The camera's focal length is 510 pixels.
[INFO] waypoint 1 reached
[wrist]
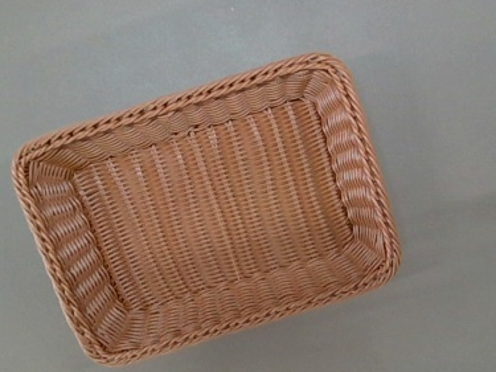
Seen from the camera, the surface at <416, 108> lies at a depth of 55 centimetres.
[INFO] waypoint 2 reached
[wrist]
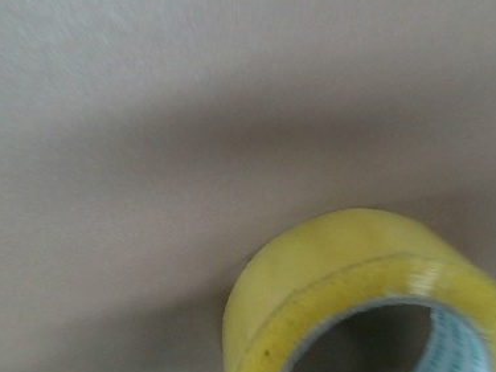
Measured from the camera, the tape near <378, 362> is 21 centimetres away.
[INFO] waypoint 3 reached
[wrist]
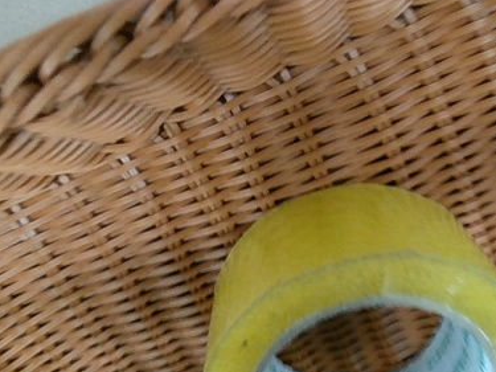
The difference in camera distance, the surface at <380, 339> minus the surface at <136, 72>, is 9 centimetres.
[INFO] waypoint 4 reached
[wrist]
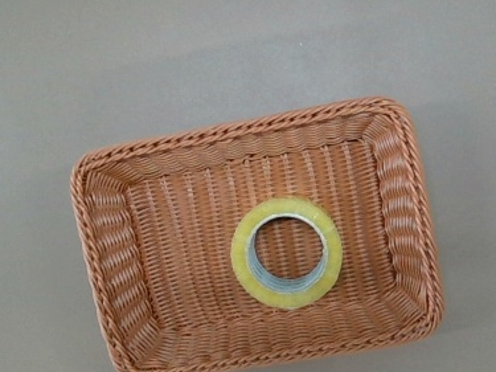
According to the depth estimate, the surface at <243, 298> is 57 centimetres from the camera.
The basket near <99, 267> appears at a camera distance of 52 centimetres.
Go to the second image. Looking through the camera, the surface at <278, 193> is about 19 centimetres away.
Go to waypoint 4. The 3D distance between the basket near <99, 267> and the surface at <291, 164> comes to 22 centimetres.
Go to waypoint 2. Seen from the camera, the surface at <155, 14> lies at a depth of 17 centimetres.
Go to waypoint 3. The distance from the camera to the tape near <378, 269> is 14 centimetres.
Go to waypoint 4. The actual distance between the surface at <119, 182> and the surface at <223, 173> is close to 11 centimetres.
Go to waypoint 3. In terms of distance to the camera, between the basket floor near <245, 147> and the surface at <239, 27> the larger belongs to the basket floor near <245, 147>.
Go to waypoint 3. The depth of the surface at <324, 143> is 18 centimetres.
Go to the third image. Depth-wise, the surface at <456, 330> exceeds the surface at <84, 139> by 4 centimetres.
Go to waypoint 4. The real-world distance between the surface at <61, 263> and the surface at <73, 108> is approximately 18 centimetres.
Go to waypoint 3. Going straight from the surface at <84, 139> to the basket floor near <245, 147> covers 5 centimetres.
